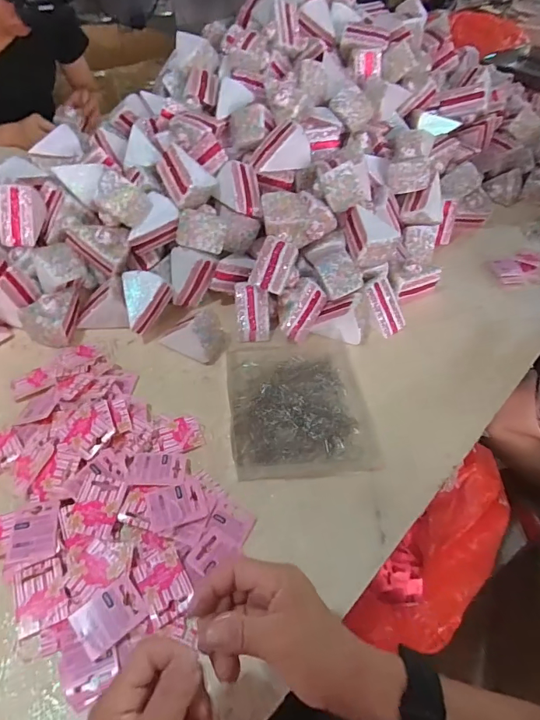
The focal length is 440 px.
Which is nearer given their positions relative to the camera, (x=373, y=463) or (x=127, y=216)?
(x=373, y=463)

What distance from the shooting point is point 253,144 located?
74.3 cm

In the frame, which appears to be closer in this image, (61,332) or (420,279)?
(61,332)

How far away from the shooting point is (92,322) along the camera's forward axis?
0.682 meters

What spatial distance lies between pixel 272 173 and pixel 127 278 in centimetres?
29.8

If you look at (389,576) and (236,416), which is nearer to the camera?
(236,416)

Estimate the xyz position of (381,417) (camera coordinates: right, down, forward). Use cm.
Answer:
(15.2, 7.8, 60.6)

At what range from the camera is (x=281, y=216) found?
0.656 meters

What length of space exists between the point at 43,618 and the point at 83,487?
0.125 m

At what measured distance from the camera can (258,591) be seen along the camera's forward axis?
0.306 metres

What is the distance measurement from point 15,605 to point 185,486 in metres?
0.194

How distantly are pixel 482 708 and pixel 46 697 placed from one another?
360 millimetres

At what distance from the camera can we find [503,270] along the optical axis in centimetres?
85.0

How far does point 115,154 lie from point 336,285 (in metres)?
0.459

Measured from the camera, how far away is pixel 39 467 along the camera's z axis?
507mm

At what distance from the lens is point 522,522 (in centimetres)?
137.2

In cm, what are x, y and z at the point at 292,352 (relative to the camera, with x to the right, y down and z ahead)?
(3.4, -1.2, 67.9)

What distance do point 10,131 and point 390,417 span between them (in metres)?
1.137

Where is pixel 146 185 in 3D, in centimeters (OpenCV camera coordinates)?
(-19.2, -27.2, 68.9)

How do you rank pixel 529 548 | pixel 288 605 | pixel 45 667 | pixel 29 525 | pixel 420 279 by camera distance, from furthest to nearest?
pixel 529 548 > pixel 420 279 > pixel 29 525 > pixel 45 667 > pixel 288 605

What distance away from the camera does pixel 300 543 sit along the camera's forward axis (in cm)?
50.0

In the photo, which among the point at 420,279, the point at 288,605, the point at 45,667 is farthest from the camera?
the point at 420,279

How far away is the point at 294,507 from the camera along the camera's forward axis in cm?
52.1
